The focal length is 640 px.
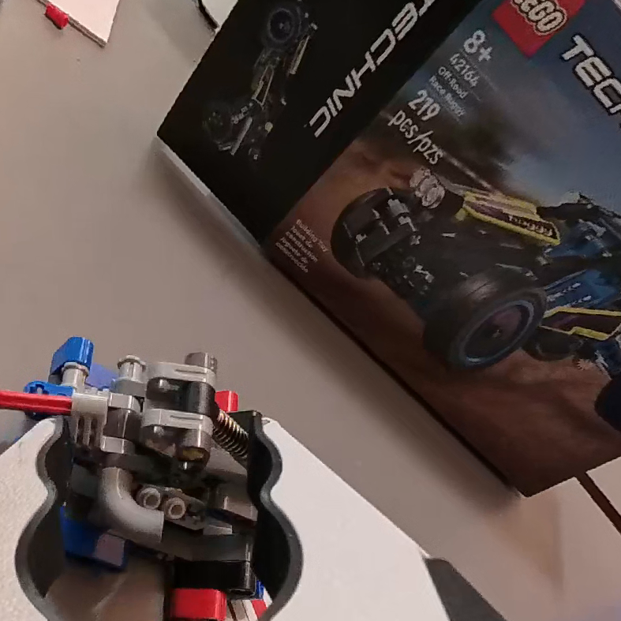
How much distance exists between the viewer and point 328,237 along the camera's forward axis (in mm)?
310

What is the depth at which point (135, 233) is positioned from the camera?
0.858 feet

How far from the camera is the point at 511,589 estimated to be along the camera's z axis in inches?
11.63

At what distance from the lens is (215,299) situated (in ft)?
0.890

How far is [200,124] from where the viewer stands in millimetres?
305

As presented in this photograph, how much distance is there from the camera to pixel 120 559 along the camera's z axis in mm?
150

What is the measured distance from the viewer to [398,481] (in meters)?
0.285
